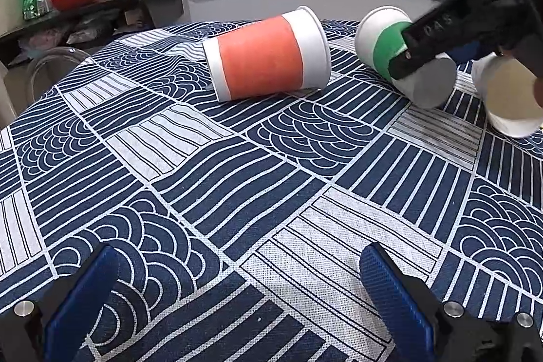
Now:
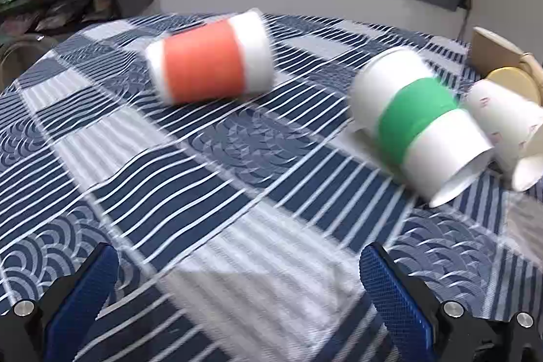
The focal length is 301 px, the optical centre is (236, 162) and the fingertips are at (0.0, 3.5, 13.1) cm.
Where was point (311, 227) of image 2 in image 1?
[384, 210]
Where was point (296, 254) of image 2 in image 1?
[374, 234]
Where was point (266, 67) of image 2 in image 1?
[323, 62]
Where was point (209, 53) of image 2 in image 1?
[267, 48]
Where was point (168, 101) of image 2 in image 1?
[225, 96]
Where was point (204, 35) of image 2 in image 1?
[261, 30]
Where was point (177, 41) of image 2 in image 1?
[234, 37]
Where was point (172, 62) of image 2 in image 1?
[230, 57]
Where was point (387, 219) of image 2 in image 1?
[451, 199]
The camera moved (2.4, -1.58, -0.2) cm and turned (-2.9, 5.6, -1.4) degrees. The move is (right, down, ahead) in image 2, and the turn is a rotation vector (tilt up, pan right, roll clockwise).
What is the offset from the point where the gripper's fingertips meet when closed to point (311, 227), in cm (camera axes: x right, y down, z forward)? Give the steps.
Match in image 1: (384, 210)
Lens distortion: too large to triangulate
Estimated depth ≈ 15.6 cm
Right of the camera ≈ 4.1 cm
Down from the camera ≈ 3.5 cm
From the fingertips = (right, down, depth) − fingertips = (4.1, 3.5, 15.6) − (0.0, 3.5, 13.1) = (4.1, 0.0, 2.5) cm
Between the fingers? no
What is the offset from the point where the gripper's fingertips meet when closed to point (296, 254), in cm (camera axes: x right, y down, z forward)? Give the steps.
Match in image 1: (374, 234)
Lens distortion: too large to triangulate
Estimated depth ≈ 14.4 cm
Right of the camera ≈ 3.0 cm
Down from the camera ≈ 4.6 cm
From the fingertips = (right, down, depth) − fingertips = (3.0, 4.6, 14.4) − (0.0, 3.5, 13.1) = (3.0, 1.1, 1.3) cm
Between the fingers? maybe
